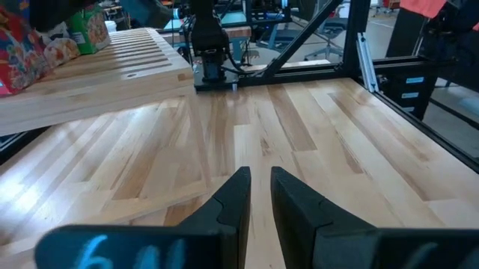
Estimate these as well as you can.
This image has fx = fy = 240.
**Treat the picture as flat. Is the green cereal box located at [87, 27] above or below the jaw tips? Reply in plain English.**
The green cereal box located at [87, 27] appears above the jaw tips in the picture.

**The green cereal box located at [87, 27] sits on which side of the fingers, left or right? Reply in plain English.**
The green cereal box is positioned to the gripper's left.

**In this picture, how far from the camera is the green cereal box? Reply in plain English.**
The camera depth at the green cereal box is 316mm.

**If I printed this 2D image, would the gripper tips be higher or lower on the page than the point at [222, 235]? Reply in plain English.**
In the 2D image, the gripper tips appear higher than the point at [222, 235].

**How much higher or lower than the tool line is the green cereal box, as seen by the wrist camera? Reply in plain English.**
On the wrist cam picture, the green cereal box is away from where the fingers aim, vertically, by 83mm up.

